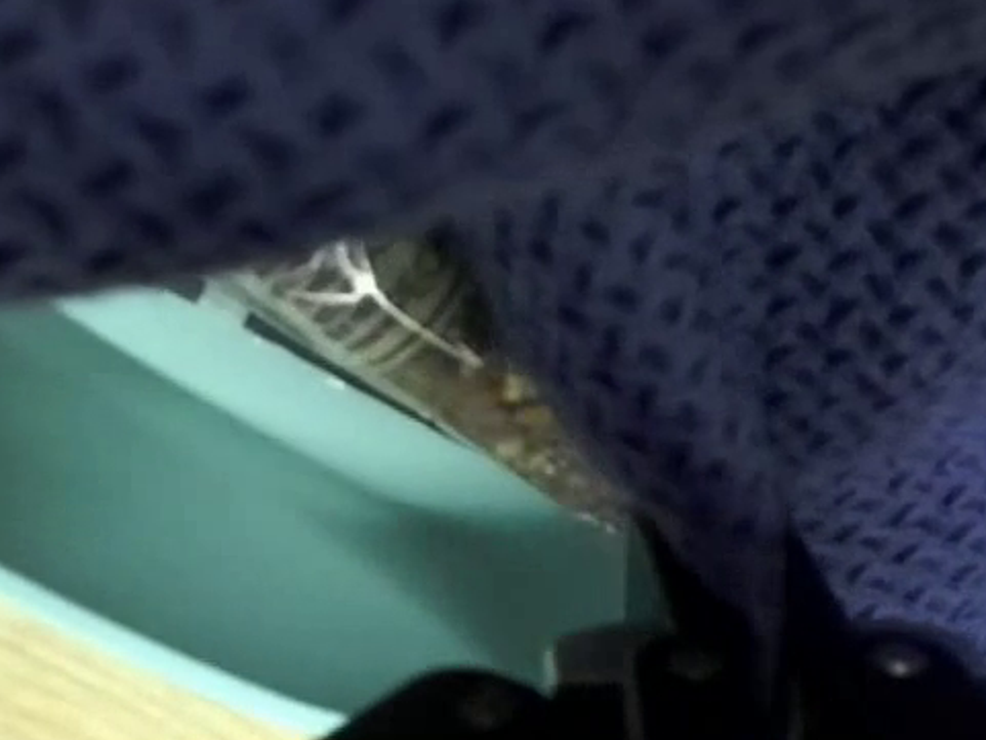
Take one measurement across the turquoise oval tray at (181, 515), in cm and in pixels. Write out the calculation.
Actual size ≈ 4.3 cm
Edge pixels: (36, 613), (197, 306)
Apparent size = √((197 − 36)² + (613 − 306)²) = 347 px
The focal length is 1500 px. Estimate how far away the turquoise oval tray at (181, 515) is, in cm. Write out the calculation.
Depth = focal length × actual size / apparent size = 1500 × 4.3 / 347 = 18.6 cm
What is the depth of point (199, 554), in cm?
18.5
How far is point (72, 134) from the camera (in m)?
0.090
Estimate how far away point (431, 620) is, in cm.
19.7
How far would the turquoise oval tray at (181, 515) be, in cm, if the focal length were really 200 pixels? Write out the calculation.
Depth = focal length × actual size / apparent size = 200 × 4.3 / 347 = 2.5 cm
